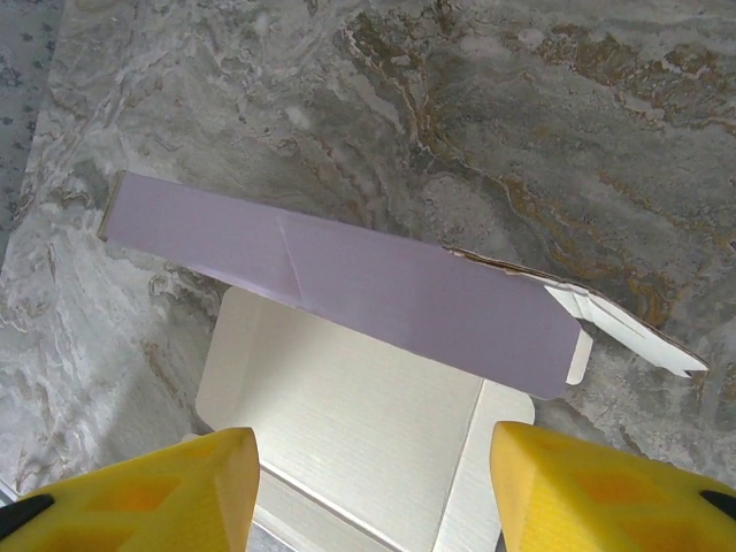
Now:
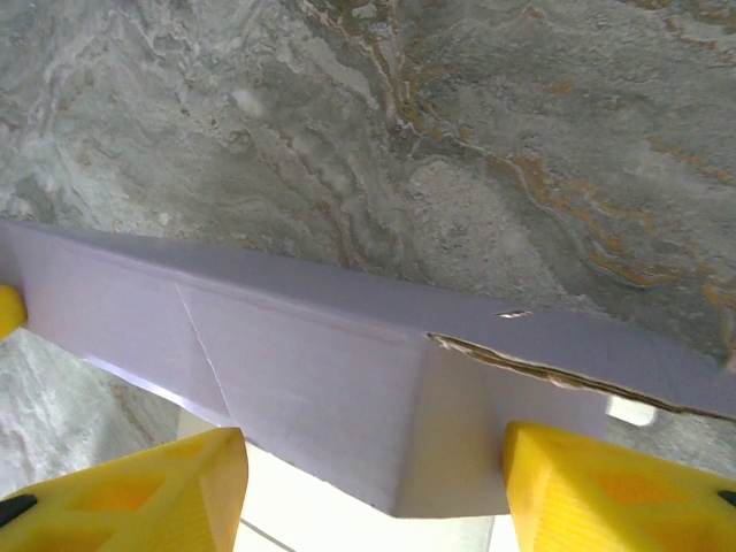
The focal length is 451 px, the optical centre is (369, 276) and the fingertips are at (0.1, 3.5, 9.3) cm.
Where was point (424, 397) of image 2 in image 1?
[437, 282]
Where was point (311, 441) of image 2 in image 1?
[359, 309]
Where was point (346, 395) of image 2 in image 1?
[391, 283]
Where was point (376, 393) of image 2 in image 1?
[409, 281]
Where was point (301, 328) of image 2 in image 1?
[366, 246]
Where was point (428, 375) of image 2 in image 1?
[441, 270]
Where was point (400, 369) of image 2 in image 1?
[424, 265]
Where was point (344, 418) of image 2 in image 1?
[384, 294]
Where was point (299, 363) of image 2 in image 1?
[362, 267]
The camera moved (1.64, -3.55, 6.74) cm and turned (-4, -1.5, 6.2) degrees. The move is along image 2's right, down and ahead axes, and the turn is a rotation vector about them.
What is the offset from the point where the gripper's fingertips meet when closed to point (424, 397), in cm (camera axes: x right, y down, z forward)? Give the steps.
Same point in image 1: (437, 282)
Lens distortion: small
With the camera's turn undone = (437, 282) rotated by (4, 1.5, -6.2) degrees = (448, 242)
Shift in y = 242 - 397 = -155 px
Pixels from centre = 242 - 276 = -34 px
Depth = (focal length * move down - pixels from centre * move ahead) / shift = (451 * (-3.55) - (-34) * 6.74) / (-155) = (-1601.05 - (-229.16)) / (-155) = -1371.89 / (-155) = 8.9 cm
Right of the camera = (x - centre x) * depth / focal length = (424 - 369) * 8.9 / 451 = 1.1 cm
Down from the camera = (y - centre y) * depth / focal length = (397 - 276) * 8.9 / 451 = 2.4 cm
From the fingertips = (right, down, depth) - fingertips = (1.1, 2.4, 8.9) - (0.1, 3.5, 9.3) = (1.0, -1.1, -0.4) cm
Between the fingers? maybe
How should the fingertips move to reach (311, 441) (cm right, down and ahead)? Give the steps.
Same point in image 1: (359, 309)
Lens distortion: small
With the camera's turn undone = (359, 309) rotated by (4, 1.5, -6.2) degrees = (373, 278)
Shift in y = 278 - 441 = -163 px
Pixels from centre = 278 - 276 = 2 px
Depth = (focal length * move down - pixels from centre * move ahead) / shift = (451 * (-3.55) - 2 * 6.74) / (-163) = (-1601.05 - 13.48) / (-163) = -1614.53 / (-163) = 9.9 cm
Right of the camera = (x - centre x) * depth / focal length = (311 - 369) * 9.9 / 451 = -1.3 cm
Down from the camera = (y - centre y) * depth / focal length = (441 - 276) * 9.9 / 451 = 3.6 cm
From the fingertips = (right, down, depth) - fingertips = (-1.3, 3.6, 9.9) - (0.1, 3.5, 9.3) = (-1.4, 0.1, 0.6) cm
Between the fingers? yes
